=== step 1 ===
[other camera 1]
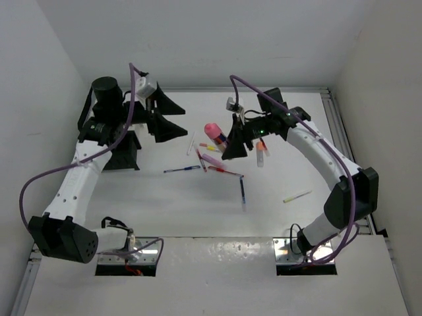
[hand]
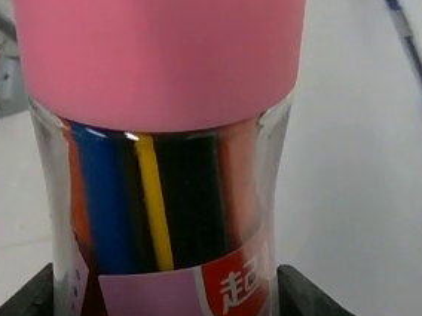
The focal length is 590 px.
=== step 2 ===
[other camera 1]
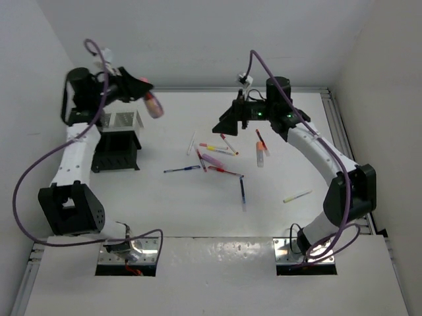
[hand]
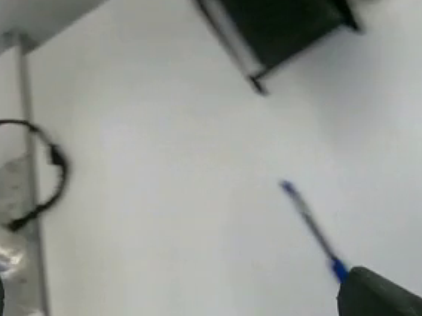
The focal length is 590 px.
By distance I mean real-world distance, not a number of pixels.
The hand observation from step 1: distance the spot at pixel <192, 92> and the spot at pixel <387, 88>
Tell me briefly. About 0.356m.
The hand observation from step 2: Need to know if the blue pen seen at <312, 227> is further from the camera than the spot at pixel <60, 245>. No
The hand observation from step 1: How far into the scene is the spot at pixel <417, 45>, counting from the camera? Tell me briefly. 0.409m, roughly.
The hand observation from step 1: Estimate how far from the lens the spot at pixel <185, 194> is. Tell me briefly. About 0.084m.
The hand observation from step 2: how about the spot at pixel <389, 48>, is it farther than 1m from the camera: No
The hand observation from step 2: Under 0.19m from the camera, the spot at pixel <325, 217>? No
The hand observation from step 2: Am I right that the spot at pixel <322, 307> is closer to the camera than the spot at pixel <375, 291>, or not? No
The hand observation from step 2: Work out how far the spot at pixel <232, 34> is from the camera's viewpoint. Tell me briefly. About 0.513m.
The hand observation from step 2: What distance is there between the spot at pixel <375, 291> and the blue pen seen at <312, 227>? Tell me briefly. Looks like 0.343m.
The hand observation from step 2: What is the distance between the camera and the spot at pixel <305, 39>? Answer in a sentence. The spot at pixel <305, 39> sits about 0.540m away.
